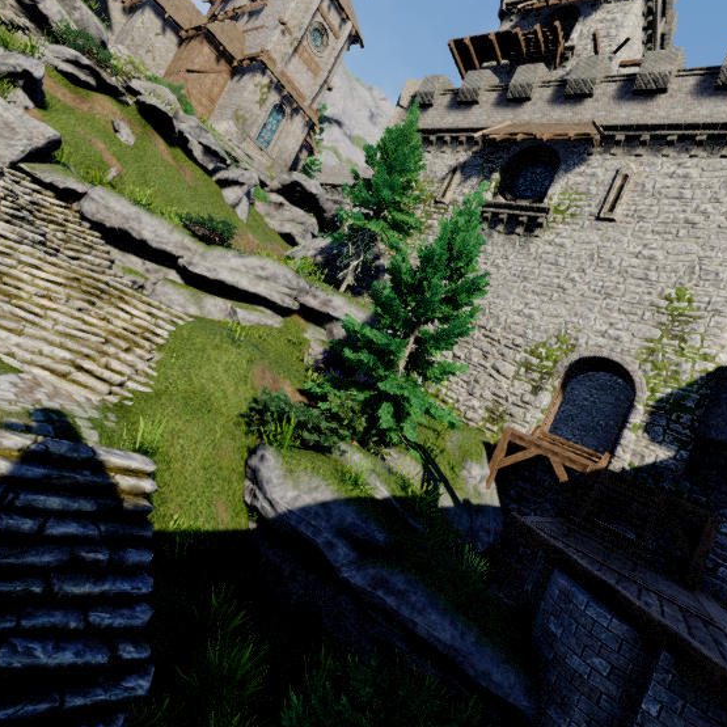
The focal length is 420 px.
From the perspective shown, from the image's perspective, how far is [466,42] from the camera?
3007 cm

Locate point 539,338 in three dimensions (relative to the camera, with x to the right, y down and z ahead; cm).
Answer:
(745, -105, 1732)

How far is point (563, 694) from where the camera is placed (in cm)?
590

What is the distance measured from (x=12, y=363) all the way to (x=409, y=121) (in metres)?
18.5

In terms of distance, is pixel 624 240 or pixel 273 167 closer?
pixel 624 240

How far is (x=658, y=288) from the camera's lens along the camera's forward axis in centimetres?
1538

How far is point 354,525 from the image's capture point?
23.9 ft

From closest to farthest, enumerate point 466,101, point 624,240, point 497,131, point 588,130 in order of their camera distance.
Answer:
point 624,240 → point 588,130 → point 497,131 → point 466,101

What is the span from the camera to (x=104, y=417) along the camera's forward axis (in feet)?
24.3

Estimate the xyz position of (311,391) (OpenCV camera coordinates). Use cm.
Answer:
(-129, 69, 1067)

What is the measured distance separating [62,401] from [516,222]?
18.9 m

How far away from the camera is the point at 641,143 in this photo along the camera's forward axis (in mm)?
17243

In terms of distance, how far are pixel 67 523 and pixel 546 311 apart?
17.3 metres

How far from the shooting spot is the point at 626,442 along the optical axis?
562 inches

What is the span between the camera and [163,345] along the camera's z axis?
10044 mm

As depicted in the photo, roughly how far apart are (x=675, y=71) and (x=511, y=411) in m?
16.0

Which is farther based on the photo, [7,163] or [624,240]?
[624,240]

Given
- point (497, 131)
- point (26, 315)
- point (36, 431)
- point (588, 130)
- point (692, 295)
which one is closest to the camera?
point (36, 431)

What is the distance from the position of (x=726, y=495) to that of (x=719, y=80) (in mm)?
15880

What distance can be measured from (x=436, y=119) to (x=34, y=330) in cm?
2316

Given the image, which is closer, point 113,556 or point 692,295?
point 113,556

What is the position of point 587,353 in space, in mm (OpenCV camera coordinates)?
(8806, -412, 15966)

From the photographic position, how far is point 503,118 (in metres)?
21.4
